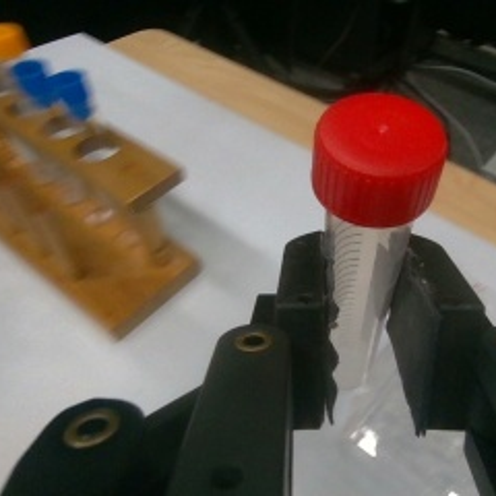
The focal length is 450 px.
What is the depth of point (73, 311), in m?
0.268
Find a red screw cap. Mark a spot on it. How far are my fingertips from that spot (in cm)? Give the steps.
Where the fingertips would meet: pixel (351, 273), depth ≈ 11.2 cm
Red screw cap: pixel (381, 139), depth ≈ 5.6 cm
Ahead = object depth − fingertip depth = 5.6 − 11.2 = -5.6 cm
Right of the fingertips ≈ -0.1 cm
Down from the fingertips ≈ -2.0 cm
Distance = √(ahead² + right² + down²) = √((-5.6)² + (-0.1)² + (-2.0)²) = 5.9 cm
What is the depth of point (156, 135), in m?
0.387
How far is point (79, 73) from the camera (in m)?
0.215
